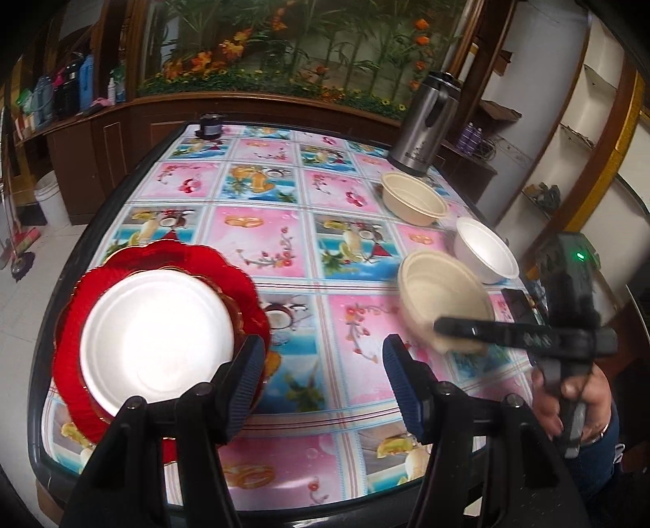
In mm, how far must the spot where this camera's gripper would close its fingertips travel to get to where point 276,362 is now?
105

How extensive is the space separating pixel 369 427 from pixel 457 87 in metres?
0.708

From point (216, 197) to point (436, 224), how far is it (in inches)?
16.25

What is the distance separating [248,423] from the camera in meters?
0.169

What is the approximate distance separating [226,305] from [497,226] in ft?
5.298

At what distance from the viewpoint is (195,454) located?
0.045m

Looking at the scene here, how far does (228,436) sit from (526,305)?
1.720 ft

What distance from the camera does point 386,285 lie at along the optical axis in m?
0.316

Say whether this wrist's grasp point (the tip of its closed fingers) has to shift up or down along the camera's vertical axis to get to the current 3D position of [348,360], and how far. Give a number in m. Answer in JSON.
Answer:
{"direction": "down", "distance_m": 0.050}

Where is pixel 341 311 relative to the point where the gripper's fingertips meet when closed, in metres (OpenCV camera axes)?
(0.019, 0.006, 0.141)

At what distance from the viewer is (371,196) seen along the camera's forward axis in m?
0.463

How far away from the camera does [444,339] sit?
0.222 meters

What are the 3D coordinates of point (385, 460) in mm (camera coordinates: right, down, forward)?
(54, 163, 168)

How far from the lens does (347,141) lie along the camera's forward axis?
2.157ft

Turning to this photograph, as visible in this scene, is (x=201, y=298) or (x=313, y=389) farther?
(x=313, y=389)

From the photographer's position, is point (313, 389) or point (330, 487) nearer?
point (330, 487)

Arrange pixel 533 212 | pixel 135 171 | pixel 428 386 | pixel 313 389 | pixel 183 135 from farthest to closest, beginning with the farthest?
pixel 533 212
pixel 183 135
pixel 135 171
pixel 313 389
pixel 428 386

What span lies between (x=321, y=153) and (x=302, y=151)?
0.046m

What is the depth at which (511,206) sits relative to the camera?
1141mm

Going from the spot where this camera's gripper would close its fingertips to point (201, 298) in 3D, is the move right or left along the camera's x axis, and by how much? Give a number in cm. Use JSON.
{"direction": "left", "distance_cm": 9.9}

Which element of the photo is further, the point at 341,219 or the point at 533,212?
the point at 533,212

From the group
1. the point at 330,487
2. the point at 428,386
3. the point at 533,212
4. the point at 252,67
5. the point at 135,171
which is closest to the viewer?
the point at 428,386

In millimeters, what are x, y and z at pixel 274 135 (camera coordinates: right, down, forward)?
(-129, -360, 569)

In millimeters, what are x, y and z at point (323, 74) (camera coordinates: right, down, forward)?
(-2, -1083, 1036)

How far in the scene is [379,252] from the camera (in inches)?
14.01

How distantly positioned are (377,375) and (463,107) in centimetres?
179.7

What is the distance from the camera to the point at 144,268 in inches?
7.91
